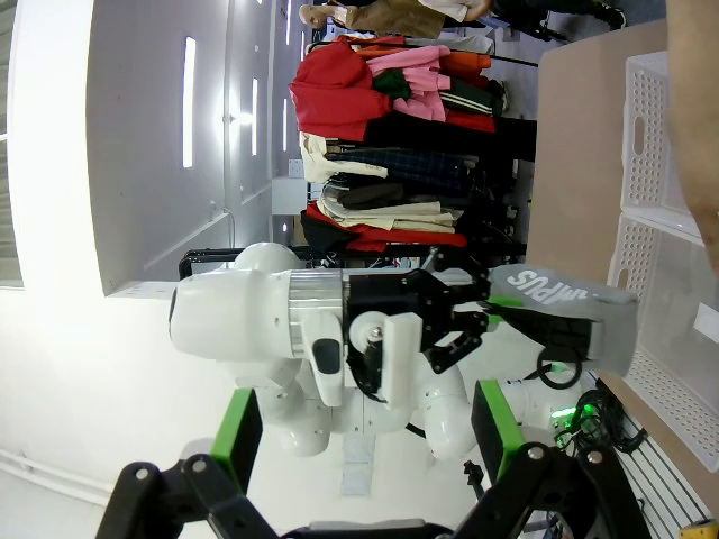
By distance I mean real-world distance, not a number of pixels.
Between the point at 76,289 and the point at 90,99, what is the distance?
3.185 ft

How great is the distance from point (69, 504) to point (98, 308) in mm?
1691

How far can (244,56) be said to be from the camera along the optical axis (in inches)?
170.69

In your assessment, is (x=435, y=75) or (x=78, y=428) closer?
(x=435, y=75)

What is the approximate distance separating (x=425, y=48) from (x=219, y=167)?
2.847m

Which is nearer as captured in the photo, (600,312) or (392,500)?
(600,312)

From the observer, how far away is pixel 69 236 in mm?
1676

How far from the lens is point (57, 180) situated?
158.6 cm

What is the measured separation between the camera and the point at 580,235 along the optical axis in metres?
0.690

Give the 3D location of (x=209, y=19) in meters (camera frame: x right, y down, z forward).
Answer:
(-1.470, -2.450, 3.121)

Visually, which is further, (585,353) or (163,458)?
(163,458)

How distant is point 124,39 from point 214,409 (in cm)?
213.7

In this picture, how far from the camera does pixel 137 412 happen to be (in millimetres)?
1933

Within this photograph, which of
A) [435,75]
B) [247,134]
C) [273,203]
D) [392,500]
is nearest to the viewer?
[435,75]

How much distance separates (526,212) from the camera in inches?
108.54

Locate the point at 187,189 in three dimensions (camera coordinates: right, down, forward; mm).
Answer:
(-1429, -716, 3020)

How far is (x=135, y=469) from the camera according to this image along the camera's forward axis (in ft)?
0.286

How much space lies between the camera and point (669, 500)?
18.88 inches

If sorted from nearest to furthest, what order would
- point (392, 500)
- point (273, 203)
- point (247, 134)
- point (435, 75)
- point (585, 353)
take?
point (585, 353) → point (435, 75) → point (392, 500) → point (247, 134) → point (273, 203)

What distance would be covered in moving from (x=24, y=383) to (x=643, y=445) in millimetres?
2975

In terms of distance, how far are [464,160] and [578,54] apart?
122.0 cm

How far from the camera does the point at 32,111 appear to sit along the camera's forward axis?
143.7cm

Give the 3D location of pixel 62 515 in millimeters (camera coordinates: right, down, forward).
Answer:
(-2127, 1675, 1923)
